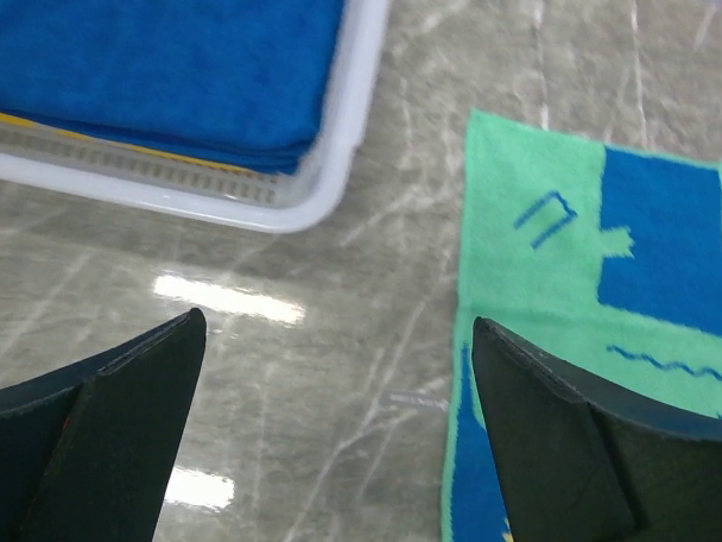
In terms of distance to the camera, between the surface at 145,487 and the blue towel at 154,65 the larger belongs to the blue towel at 154,65.
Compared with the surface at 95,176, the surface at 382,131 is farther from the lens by 147 millimetres.
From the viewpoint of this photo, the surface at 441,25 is 416 millimetres away.
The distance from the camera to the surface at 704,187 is 425 millimetres.
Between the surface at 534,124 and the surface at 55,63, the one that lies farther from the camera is the surface at 534,124.
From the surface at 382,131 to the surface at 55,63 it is 235 millimetres.
